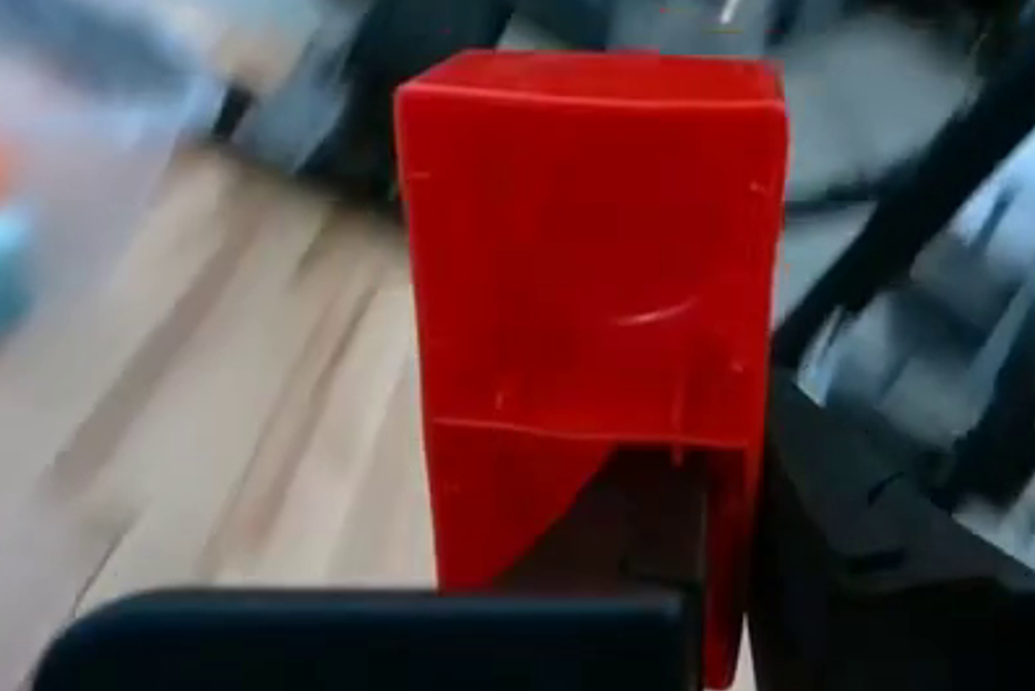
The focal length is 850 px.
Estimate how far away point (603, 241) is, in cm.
7.8
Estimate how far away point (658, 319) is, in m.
0.080
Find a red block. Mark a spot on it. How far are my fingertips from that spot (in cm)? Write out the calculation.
Where the fingertips would meet: pixel (703, 408), depth ≈ 11.0 cm
Red block: pixel (593, 162), depth ≈ 7.5 cm
Forward = object depth - fingertip depth = 7.5 - 11.0 = -3.5 cm
Right of the fingertips ≈ -1.3 cm
Down from the fingertips ≈ -2.8 cm
Total distance = sqrt(forward^2 + right^2 + down^2) = sqrt((-3.5)^2 + (-1.3)^2 + (-2.8)^2) = 4.7 cm
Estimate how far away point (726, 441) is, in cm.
8.1
